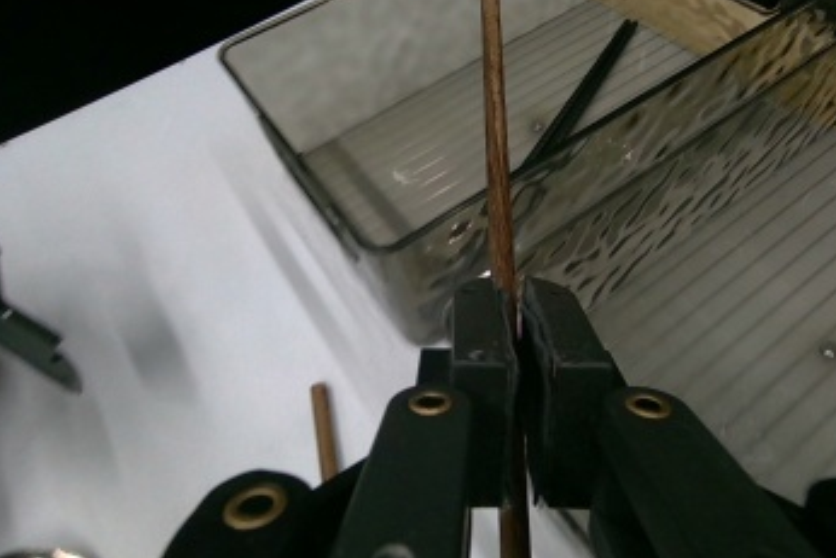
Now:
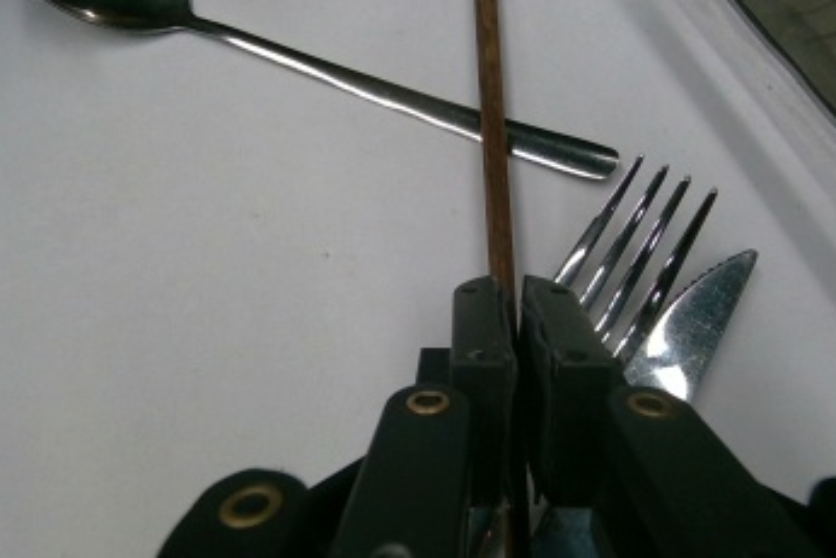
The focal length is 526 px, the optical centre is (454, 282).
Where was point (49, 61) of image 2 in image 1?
out of view
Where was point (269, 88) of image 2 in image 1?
out of view
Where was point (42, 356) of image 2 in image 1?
out of view
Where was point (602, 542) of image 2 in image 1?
on the gripper
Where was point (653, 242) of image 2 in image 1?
out of view
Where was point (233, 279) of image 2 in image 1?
out of view
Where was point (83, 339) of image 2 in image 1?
out of view
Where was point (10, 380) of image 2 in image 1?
out of view
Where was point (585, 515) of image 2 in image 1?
on the gripper
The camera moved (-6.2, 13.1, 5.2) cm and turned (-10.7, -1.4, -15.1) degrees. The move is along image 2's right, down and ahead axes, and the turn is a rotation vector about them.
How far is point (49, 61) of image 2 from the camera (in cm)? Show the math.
Same point in image 1: out of view, so can't triangulate
Estimated depth ≈ 15.2 cm
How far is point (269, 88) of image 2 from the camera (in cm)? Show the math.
Same point in image 1: out of view, so can't triangulate
Estimated depth ≈ 14.5 cm
